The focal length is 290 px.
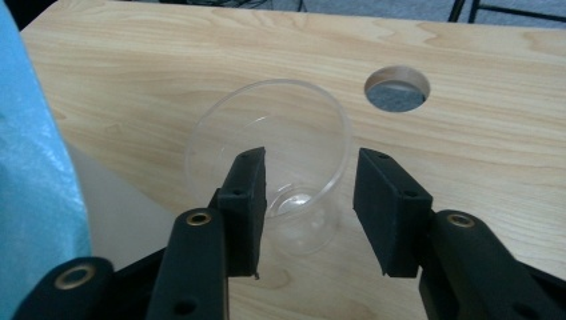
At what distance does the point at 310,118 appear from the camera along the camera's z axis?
0.15m

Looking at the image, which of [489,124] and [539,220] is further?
[489,124]

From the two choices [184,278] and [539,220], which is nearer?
[184,278]

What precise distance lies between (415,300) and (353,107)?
143mm

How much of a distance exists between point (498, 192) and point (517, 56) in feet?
0.40

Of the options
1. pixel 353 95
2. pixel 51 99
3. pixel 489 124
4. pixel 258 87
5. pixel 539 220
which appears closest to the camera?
pixel 258 87

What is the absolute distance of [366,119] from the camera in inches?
8.90

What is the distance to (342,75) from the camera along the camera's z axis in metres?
0.26

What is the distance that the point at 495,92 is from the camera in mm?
213

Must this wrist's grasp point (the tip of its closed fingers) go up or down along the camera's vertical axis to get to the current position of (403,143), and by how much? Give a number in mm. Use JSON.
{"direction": "up", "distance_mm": 21}

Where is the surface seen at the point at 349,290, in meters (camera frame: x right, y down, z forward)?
(0.039, 0.076, 0.169)

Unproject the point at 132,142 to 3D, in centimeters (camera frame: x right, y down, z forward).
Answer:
(-13.9, -1.8, 27.0)

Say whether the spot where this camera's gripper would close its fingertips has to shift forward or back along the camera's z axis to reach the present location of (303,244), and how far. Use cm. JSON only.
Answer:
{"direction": "forward", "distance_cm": 7.5}

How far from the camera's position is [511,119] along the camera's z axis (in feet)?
0.66

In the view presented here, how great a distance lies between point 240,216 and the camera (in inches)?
2.99

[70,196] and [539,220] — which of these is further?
[539,220]

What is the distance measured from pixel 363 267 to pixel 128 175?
204 mm

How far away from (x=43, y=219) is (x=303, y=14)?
12.38 inches

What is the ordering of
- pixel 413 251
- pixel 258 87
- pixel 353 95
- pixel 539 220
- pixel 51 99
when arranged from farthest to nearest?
pixel 51 99 > pixel 353 95 > pixel 539 220 > pixel 258 87 > pixel 413 251

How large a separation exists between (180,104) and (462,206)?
0.814 feet

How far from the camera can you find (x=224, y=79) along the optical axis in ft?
0.94

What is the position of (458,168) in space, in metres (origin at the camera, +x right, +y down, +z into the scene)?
(0.117, 0.005, 0.191)

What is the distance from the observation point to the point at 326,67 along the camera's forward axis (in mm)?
263

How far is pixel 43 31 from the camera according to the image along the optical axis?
1.403 feet

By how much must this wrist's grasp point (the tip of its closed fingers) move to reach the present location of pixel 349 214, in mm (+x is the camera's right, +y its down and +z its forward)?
(36, 27, 79)

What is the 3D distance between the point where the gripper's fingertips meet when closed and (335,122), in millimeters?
37

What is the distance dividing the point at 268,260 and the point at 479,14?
1207mm
